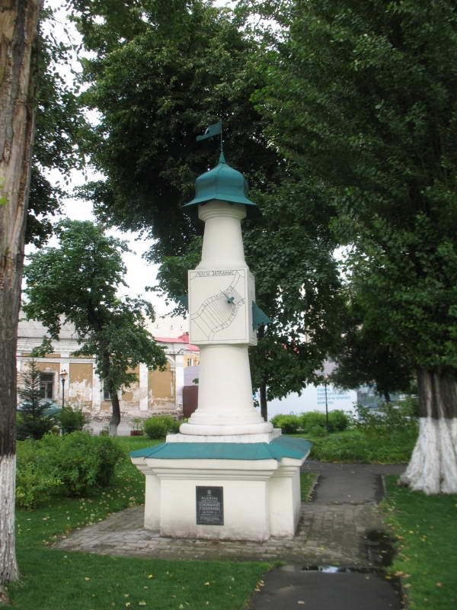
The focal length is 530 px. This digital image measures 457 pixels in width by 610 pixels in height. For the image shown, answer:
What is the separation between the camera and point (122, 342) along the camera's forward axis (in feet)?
63.0

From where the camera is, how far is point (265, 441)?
7.42m

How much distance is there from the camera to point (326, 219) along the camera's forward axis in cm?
1448

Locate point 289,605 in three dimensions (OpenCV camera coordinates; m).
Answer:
(0.56, 2.71, 4.79)

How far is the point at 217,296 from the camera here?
8.10m

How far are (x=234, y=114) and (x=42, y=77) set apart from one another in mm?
7384

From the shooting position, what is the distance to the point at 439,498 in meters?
9.45

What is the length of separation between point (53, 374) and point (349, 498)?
2752 cm

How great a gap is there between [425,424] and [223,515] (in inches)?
203

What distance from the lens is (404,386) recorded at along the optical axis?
22453 millimetres

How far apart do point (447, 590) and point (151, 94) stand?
1482cm

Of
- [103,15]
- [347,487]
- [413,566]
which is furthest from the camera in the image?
[347,487]

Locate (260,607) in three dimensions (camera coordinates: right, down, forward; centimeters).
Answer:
(29, 270, 474)

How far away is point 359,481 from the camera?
488 inches

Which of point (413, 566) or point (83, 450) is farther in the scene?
point (83, 450)

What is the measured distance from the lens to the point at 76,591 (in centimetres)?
499

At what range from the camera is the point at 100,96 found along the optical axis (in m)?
16.2

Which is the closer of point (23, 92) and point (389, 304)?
point (23, 92)

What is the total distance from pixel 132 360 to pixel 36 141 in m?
9.79

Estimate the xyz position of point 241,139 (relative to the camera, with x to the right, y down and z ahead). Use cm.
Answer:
(38, -502, 1603)

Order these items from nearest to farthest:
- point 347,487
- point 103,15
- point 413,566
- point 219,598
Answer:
point 219,598 < point 413,566 < point 103,15 < point 347,487

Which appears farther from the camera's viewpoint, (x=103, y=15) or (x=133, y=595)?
(x=103, y=15)

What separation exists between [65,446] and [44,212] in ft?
27.7
